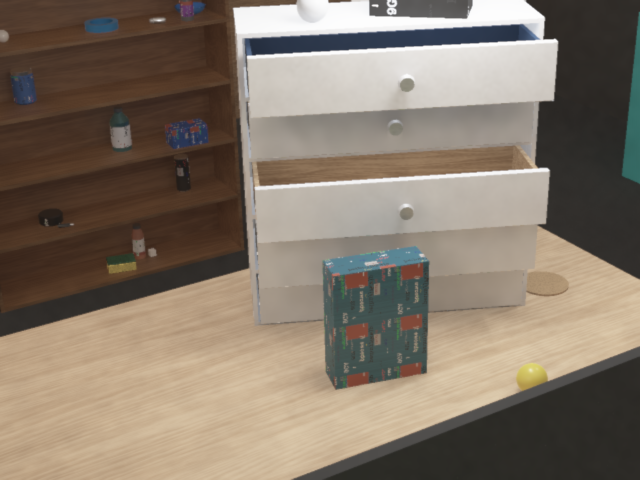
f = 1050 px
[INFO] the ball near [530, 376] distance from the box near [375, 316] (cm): 27
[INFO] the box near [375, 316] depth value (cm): 175
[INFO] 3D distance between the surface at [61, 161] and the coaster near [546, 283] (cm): 204
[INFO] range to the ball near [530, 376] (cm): 173
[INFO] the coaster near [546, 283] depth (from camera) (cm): 211
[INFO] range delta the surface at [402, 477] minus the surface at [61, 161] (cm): -228
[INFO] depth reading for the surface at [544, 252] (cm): 224
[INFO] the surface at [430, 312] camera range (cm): 202
